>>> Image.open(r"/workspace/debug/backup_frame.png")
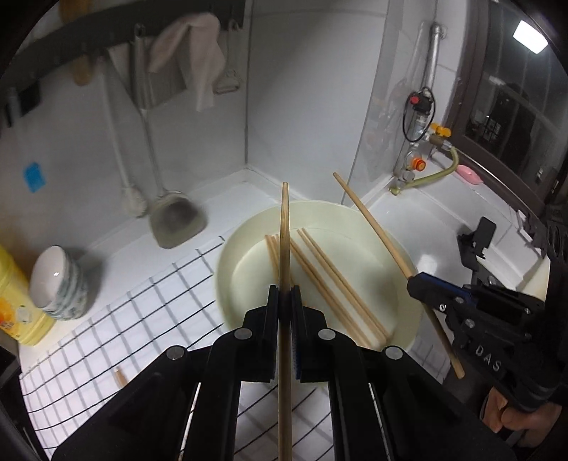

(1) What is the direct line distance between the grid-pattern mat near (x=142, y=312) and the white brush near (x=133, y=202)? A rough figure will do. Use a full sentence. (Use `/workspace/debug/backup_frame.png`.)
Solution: As the crow flies, the grid-pattern mat near (x=142, y=312) to the white brush near (x=133, y=202) is 195 millimeters.
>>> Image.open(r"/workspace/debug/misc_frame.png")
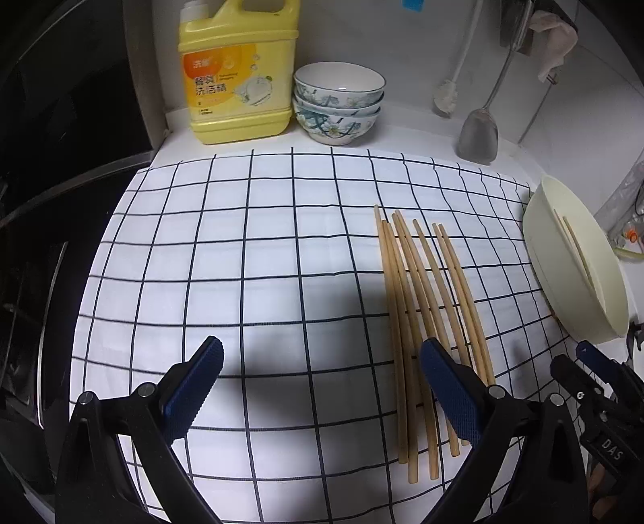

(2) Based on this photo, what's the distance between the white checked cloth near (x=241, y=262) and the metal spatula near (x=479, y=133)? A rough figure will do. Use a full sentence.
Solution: The white checked cloth near (x=241, y=262) and the metal spatula near (x=479, y=133) sit about 410 millimeters from each other.
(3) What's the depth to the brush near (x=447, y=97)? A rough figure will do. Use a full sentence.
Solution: The brush near (x=447, y=97) appears at a camera distance of 311 millimeters.
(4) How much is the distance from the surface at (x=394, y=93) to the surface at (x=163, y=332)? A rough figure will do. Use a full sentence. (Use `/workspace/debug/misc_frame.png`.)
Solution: The real-world distance between the surface at (x=394, y=93) and the surface at (x=163, y=332) is approximately 454 millimeters.
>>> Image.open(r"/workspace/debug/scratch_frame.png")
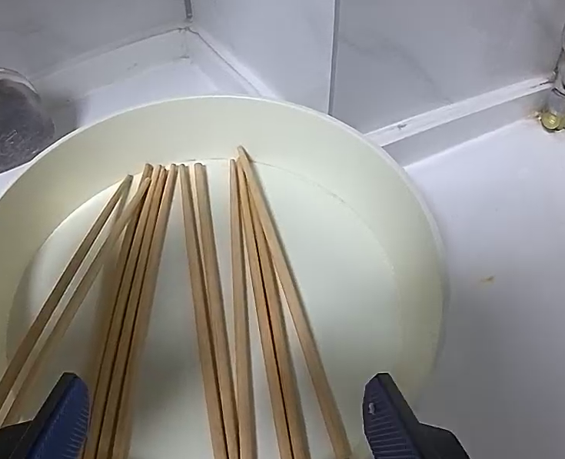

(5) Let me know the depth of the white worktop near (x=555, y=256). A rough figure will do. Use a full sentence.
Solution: The camera is separated from the white worktop near (x=555, y=256) by 351 millimeters.
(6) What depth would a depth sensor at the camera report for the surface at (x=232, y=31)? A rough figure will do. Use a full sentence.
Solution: The range from the camera to the surface at (x=232, y=31) is 422 millimeters.
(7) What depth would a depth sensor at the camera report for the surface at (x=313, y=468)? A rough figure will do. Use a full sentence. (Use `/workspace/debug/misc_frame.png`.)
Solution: The surface at (x=313, y=468) has a depth from the camera of 127 millimeters.
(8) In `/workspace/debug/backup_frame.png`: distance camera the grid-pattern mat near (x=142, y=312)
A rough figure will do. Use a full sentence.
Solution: The camera is separated from the grid-pattern mat near (x=142, y=312) by 270 millimeters.
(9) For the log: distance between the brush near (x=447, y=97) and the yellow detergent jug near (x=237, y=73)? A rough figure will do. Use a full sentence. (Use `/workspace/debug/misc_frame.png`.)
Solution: The actual distance between the brush near (x=447, y=97) and the yellow detergent jug near (x=237, y=73) is close to 340 millimeters.
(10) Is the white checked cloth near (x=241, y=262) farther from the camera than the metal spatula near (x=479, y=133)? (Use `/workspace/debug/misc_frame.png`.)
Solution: No
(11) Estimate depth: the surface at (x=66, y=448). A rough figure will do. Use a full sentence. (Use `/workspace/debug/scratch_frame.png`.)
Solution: The surface at (x=66, y=448) appears at a camera distance of 88 millimeters.
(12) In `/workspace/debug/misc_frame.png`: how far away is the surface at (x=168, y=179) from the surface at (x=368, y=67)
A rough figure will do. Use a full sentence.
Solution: A straight line from the surface at (x=368, y=67) to the surface at (x=168, y=179) would be 327 millimeters long.
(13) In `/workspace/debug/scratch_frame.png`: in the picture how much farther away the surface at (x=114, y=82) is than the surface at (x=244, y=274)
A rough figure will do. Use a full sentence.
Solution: The front-to-back separation from the surface at (x=244, y=274) back to the surface at (x=114, y=82) is 185 millimeters.
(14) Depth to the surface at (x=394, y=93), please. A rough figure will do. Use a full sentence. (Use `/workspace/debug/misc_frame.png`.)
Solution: From the lens, the surface at (x=394, y=93) is about 326 millimeters away.
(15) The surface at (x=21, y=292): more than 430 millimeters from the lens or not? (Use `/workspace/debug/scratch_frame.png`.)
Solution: No
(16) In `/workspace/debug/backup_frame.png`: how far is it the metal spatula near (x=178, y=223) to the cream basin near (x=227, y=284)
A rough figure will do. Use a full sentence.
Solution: The 3D distance between the metal spatula near (x=178, y=223) and the cream basin near (x=227, y=284) comes to 146 millimeters.
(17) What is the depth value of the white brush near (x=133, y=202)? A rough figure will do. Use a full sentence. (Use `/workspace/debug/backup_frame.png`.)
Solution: Relative to the camera, the white brush near (x=133, y=202) sits at a depth of 324 millimeters.
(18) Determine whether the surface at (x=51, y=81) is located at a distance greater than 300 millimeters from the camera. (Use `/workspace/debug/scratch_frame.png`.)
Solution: Yes
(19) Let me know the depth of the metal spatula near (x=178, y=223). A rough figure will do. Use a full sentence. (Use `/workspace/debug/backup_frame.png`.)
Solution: The camera is separated from the metal spatula near (x=178, y=223) by 346 millimeters.
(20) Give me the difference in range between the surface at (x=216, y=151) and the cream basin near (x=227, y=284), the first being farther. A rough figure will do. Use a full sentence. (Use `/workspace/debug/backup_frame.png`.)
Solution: Relative to the cream basin near (x=227, y=284), the surface at (x=216, y=151) is further back by 134 millimeters.
